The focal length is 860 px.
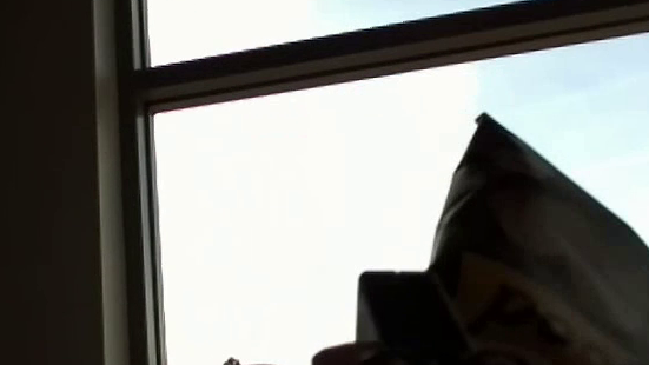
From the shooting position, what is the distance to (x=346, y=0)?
1.704m

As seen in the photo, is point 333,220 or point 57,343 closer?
point 57,343

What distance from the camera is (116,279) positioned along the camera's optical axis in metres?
1.412

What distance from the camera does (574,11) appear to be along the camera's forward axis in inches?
62.07

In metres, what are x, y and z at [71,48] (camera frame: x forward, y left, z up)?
(1.490, 0.443, 0.234)

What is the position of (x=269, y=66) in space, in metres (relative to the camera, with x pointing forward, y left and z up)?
(1.607, 0.105, 0.213)

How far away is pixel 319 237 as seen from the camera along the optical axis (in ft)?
5.092

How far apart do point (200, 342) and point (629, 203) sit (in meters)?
0.772

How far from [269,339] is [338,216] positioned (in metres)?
0.255

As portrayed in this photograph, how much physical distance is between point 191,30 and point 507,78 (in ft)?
1.997

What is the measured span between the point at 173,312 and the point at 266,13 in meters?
0.613

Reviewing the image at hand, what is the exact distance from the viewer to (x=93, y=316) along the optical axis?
4.375ft

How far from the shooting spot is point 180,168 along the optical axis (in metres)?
1.617

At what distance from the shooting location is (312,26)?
1688mm

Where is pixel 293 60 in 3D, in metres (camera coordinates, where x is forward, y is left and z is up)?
(1.606, 0.059, 0.223)

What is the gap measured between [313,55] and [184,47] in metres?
0.273

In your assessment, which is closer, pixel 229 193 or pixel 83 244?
pixel 83 244

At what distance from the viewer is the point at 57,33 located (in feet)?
4.929

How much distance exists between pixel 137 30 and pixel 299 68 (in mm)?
327

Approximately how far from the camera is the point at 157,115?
1.656 meters

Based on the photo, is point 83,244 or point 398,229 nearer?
point 83,244
